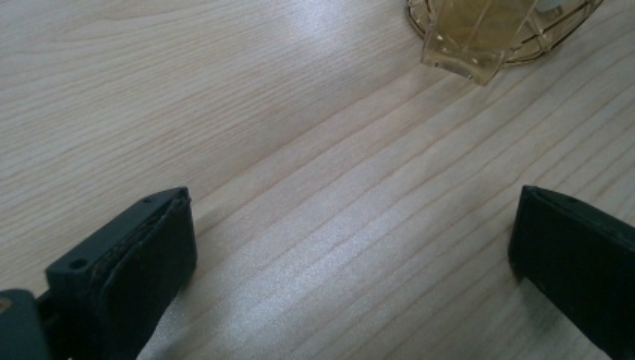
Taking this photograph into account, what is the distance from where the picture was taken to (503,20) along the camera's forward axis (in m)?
0.110

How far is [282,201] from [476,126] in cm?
7.7

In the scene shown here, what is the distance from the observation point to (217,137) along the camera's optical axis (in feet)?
0.385

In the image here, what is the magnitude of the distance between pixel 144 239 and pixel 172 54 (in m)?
0.098

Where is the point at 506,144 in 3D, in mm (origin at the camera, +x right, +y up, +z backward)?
(68, 13, -117)

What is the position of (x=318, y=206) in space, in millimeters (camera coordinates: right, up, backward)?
(0, -8, -107)

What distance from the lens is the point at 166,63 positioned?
132 millimetres

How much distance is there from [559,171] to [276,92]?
10.6 centimetres

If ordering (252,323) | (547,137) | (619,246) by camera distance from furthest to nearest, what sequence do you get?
(547,137) > (252,323) > (619,246)

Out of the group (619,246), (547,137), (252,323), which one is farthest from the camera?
(547,137)

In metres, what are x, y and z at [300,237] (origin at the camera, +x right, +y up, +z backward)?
(-0.005, -0.018, -0.102)

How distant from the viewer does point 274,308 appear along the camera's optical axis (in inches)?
3.68

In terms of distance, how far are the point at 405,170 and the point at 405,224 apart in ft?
0.064

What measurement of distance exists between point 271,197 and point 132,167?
50 mm

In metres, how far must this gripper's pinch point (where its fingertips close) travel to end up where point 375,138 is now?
0.025

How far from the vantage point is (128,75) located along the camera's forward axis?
12.9 centimetres

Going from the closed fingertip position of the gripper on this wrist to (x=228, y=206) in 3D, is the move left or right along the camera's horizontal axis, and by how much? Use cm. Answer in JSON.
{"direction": "left", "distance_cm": 3.9}

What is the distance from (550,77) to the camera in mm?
130

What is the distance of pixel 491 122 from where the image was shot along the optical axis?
0.397 ft

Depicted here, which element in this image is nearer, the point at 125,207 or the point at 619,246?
the point at 619,246

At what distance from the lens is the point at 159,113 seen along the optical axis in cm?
12.2

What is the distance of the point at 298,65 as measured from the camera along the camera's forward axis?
0.132 m

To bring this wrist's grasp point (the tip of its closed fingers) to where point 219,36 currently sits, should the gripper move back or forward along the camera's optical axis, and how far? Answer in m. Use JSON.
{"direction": "forward", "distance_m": 0.025}

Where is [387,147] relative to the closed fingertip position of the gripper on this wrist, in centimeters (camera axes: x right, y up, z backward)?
(1.5, 1.9, -0.3)

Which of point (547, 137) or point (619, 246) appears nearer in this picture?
point (619, 246)

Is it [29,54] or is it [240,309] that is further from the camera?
[29,54]
